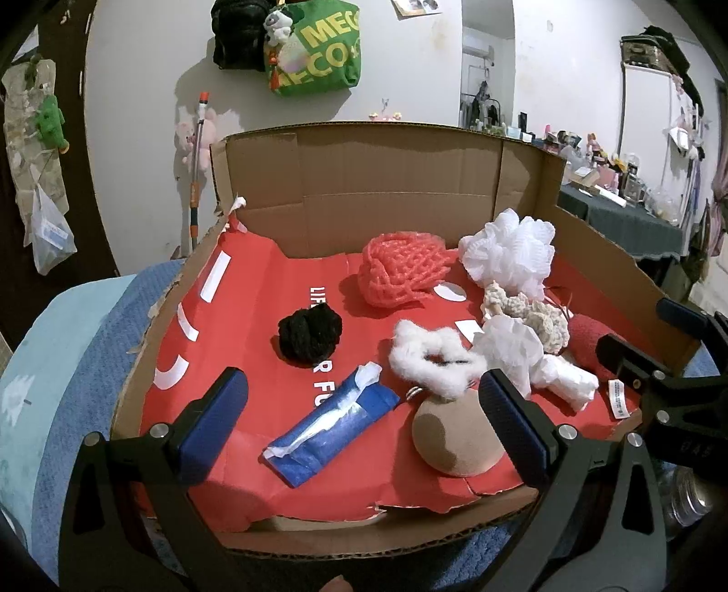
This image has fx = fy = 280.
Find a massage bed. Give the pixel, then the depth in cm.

No massage bed in view, so I can't say.

So how far away from us is point (361, 327) in this picture? Tell me briefly.

It's roughly 20.6 cm from the lens.

Depth of point (491, 373) from the viewer? Tell me briefly.

9.9 cm, roughly.

camera to the blue tissue pack distance pls
Tell me briefly.

That's 12.2 cm.

